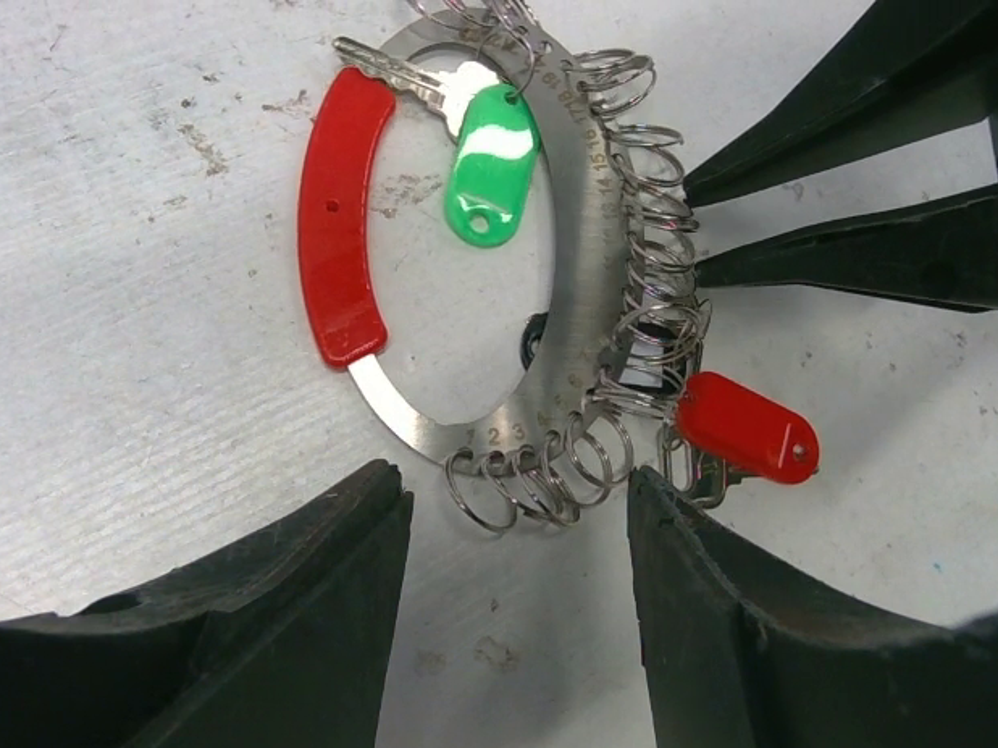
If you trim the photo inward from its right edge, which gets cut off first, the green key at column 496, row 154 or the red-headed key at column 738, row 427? the red-headed key
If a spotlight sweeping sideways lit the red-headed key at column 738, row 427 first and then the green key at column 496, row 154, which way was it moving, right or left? left
